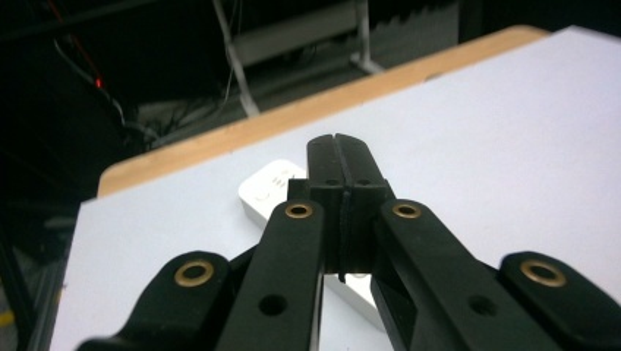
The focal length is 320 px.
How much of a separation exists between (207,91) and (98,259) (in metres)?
1.865

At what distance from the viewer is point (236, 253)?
1.035 ft

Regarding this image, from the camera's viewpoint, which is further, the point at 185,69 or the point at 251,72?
the point at 251,72

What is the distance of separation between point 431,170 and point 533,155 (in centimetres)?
11.0

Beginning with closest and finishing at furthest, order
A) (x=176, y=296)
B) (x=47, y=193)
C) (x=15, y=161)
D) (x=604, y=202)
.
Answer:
(x=176, y=296) < (x=604, y=202) < (x=15, y=161) < (x=47, y=193)

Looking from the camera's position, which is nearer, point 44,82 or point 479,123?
point 479,123

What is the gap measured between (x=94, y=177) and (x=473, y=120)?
5.046 feet

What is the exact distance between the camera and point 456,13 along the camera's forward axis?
2.555 m

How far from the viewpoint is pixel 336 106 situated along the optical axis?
51.4cm

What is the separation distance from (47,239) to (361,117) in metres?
1.486

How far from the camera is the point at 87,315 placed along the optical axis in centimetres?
29.3

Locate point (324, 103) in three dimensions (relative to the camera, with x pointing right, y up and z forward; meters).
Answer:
(0.023, 0.121, 0.527)

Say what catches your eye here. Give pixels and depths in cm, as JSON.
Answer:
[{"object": "power strip", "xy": [271, 190], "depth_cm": 33.0}]

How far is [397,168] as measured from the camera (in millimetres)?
365

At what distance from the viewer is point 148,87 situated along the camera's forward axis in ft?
6.380

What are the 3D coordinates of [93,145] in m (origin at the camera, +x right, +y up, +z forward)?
(-0.941, 0.132, 1.364)

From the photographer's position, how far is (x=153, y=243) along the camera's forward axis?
0.344 m

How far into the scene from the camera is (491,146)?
365mm
